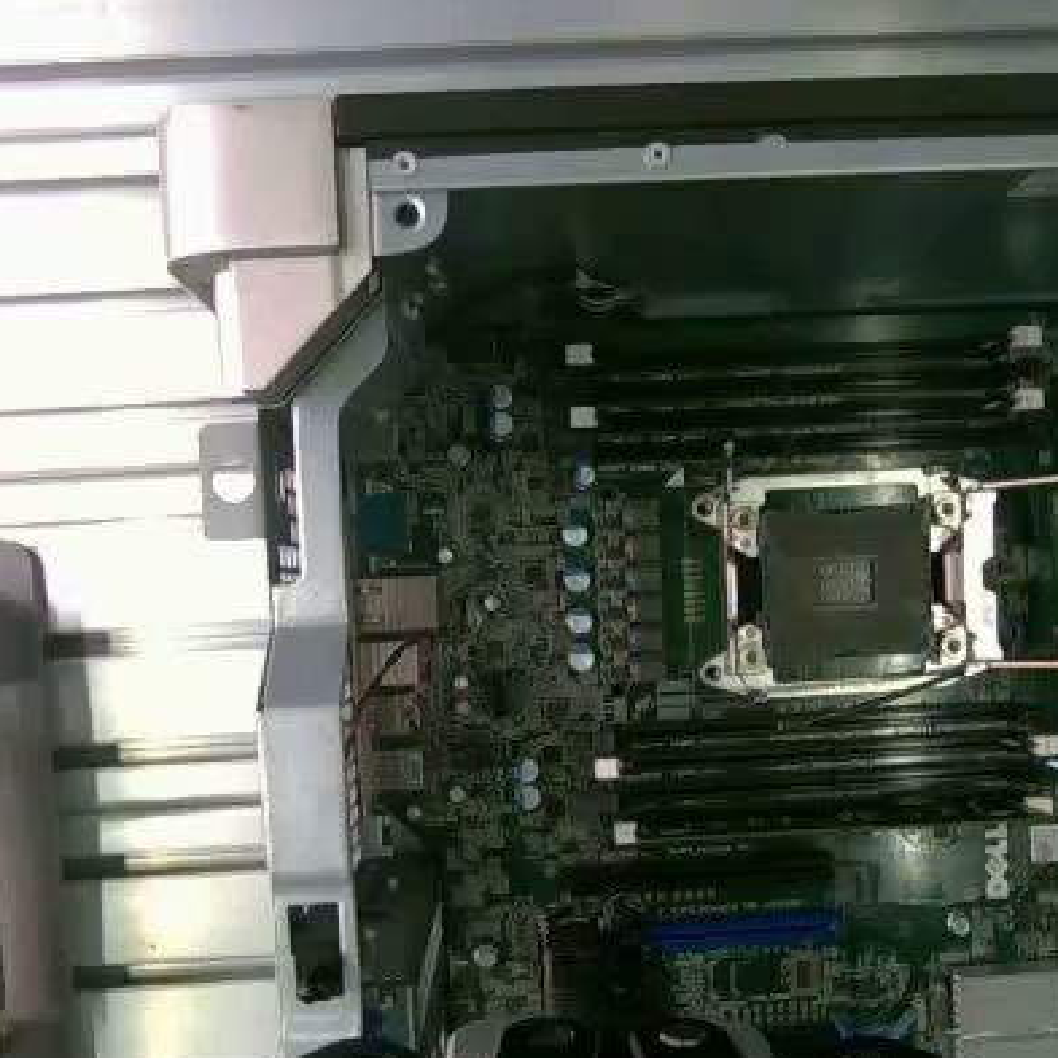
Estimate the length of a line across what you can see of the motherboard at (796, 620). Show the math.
Actual span ≈ 24.5 cm
Endpoints: (796, 321), (796, 1032)
Span in pixels = 1032 − 321 = 711 px
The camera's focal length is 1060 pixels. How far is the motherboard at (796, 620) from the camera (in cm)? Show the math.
Depth = focal length × actual span / span in pixels = 1060 × 24.5 / 711 = 36.5 cm
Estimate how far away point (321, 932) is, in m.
0.211
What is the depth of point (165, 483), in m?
0.372
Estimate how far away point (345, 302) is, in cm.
21.0
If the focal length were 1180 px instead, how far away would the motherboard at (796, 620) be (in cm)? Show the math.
Depth = focal length × actual span / span in pixels = 1180 × 24.5 / 711 = 40.7 cm
